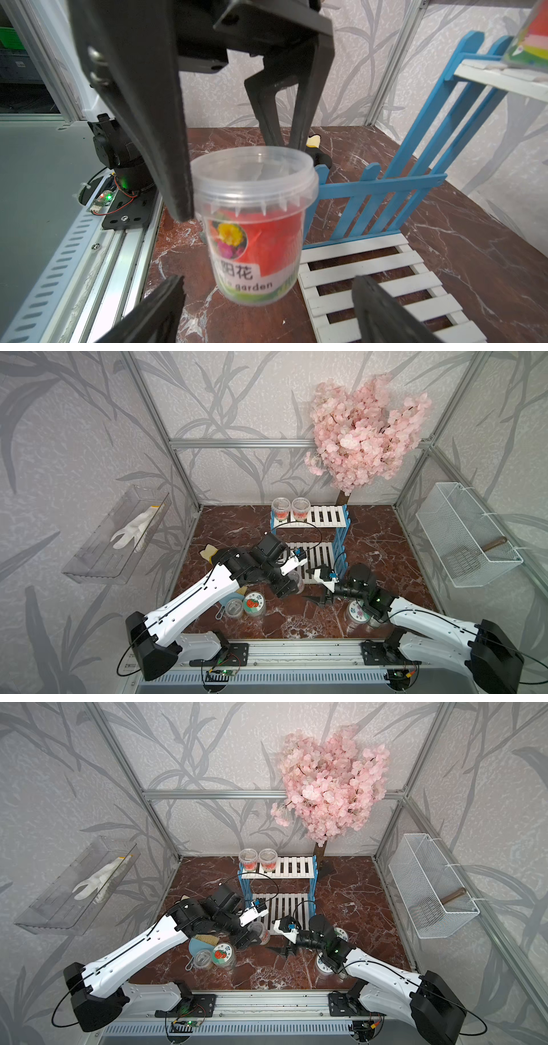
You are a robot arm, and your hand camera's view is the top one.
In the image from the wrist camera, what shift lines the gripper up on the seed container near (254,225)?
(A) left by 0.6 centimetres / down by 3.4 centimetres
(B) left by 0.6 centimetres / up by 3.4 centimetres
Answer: B
